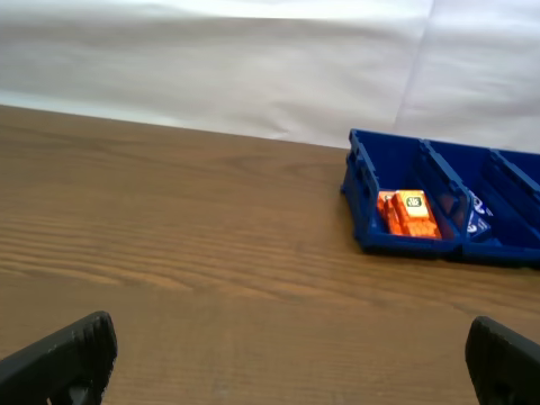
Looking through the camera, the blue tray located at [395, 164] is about 0.494 metres away.
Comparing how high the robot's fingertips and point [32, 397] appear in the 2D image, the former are higher.
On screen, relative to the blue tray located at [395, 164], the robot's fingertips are lower.
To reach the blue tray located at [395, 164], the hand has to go right.
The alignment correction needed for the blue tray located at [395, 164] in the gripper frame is 0.126 metres right and 0.100 metres down.
